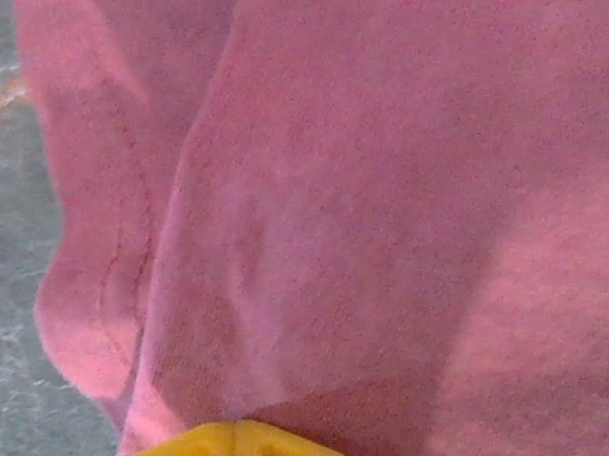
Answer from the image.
What is the maroon cloth at pixel (377, 126)'s position relative to the fingertips, in the tool frame?
right 2.1 centimetres, then up 4.8 centimetres, then forward 1.8 centimetres

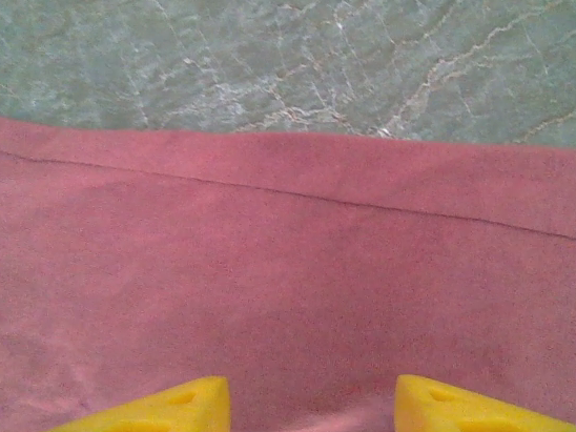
What is the maroon cloth at pixel (307, 267)'s position relative to the fingertips, in the tool frame?
left 0.1 centimetres, then up 0.4 centimetres, then forward 5.2 centimetres

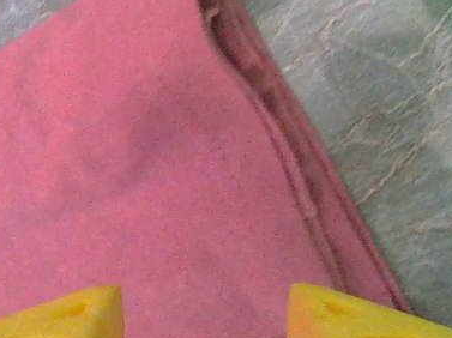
What is the maroon cloth at pixel (132, 148)'s position relative to the fingertips, in the tool frame?
left 2.0 centimetres, then up 0.9 centimetres, then forward 4.9 centimetres

